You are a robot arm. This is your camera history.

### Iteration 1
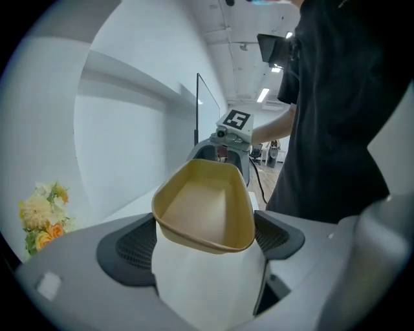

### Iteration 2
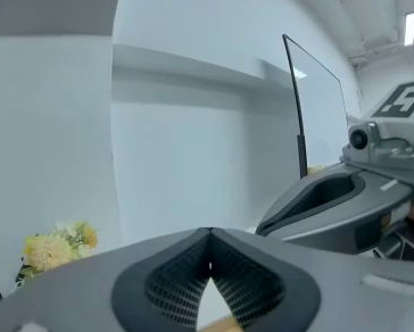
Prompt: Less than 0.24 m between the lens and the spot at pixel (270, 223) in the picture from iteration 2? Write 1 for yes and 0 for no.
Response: 1

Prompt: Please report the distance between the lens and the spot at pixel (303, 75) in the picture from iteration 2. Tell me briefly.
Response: Maybe 0.823 m.

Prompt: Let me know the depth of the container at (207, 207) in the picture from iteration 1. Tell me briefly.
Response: 0.118 m or so.

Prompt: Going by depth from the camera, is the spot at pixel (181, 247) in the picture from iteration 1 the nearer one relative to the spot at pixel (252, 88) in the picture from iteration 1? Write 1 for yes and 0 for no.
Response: 1

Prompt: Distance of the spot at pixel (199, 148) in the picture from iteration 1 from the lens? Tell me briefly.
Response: Around 0.236 m.

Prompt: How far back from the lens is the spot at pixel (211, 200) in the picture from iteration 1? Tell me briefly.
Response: Approximately 0.124 m.

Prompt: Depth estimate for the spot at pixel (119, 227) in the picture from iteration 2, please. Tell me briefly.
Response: Roughly 0.439 m.

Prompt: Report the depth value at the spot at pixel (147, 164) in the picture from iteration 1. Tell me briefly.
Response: Depth: 0.720 m.

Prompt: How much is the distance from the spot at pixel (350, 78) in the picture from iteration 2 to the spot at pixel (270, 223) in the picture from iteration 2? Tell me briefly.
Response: Estimated: 4.259 m.

